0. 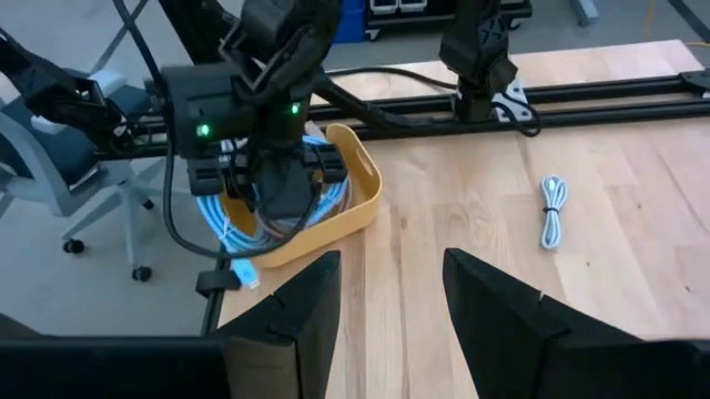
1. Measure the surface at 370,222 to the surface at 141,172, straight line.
133.7cm
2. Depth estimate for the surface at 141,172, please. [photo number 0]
146.6cm
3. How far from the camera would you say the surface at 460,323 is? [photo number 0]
9.2cm
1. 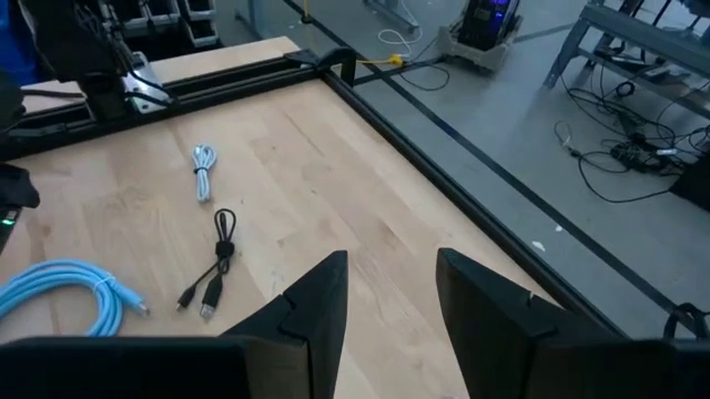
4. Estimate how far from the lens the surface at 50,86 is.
60.0cm
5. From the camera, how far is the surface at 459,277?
8.6cm
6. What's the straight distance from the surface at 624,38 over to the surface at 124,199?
275.8cm
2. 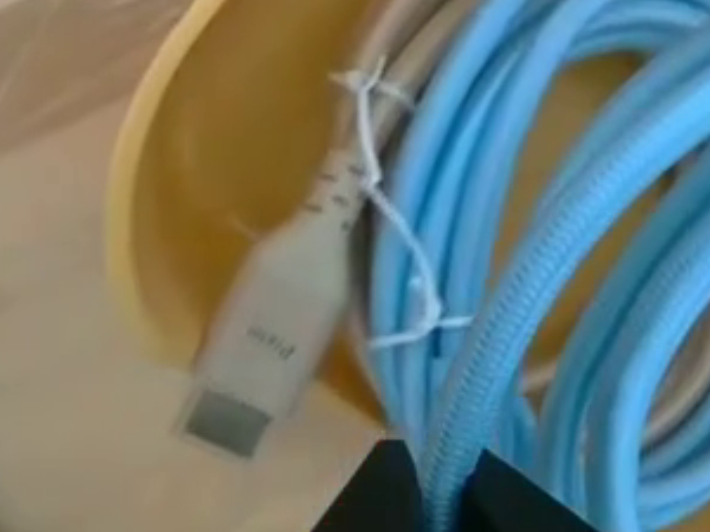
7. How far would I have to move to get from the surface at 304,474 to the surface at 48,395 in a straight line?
7.1cm
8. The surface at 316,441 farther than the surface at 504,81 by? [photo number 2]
7.0cm
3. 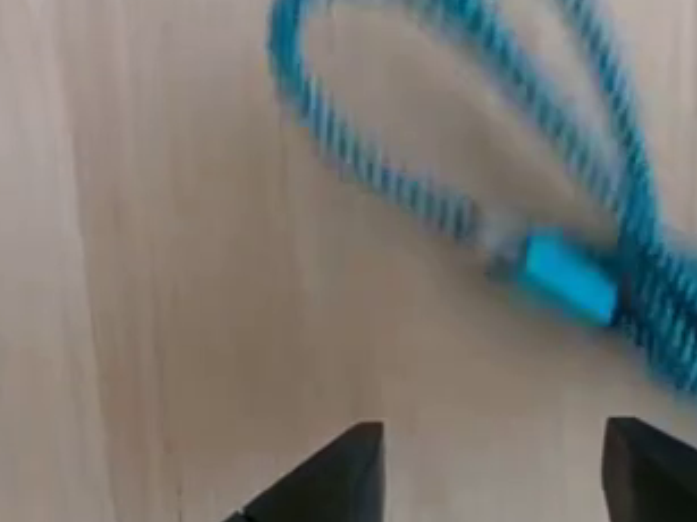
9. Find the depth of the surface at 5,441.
10.9cm
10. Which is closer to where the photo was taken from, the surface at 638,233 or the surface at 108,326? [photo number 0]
the surface at 638,233
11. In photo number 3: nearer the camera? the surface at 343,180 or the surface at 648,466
the surface at 648,466
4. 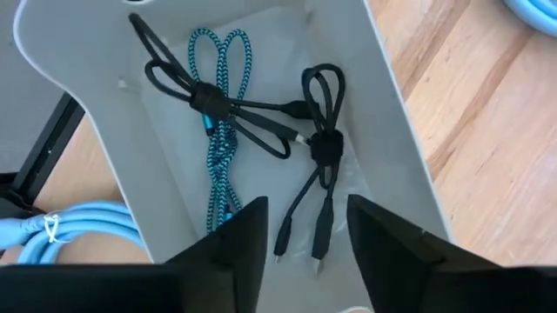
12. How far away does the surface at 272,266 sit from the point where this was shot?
19.8cm
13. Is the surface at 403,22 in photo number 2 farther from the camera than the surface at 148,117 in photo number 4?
no
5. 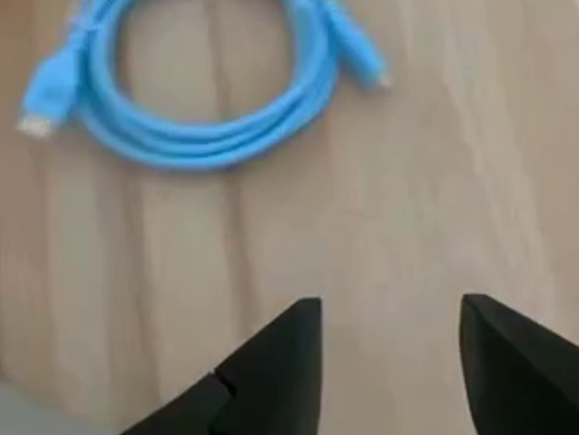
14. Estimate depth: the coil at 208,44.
31.1cm
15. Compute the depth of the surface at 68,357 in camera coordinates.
28.2cm
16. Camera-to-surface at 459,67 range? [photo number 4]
19.0cm
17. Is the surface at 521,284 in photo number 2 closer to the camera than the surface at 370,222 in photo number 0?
yes
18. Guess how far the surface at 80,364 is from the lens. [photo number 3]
10.9cm
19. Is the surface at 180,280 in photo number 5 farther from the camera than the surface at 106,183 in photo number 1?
no
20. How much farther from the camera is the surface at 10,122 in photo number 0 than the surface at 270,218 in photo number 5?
59.7cm
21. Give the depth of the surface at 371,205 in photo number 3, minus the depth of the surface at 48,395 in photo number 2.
-7.3cm
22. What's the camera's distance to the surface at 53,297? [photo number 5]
28.8cm
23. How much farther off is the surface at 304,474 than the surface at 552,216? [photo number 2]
12.0cm
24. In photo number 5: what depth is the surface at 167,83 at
30.8cm
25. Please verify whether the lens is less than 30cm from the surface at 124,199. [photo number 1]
no
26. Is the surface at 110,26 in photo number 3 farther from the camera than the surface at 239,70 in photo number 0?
no
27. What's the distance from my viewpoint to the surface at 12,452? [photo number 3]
10.9cm
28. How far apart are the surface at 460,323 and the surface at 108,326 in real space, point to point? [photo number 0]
157.2cm
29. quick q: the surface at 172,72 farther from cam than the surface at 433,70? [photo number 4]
no
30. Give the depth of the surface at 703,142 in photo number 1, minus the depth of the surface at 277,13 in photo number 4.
196.3cm
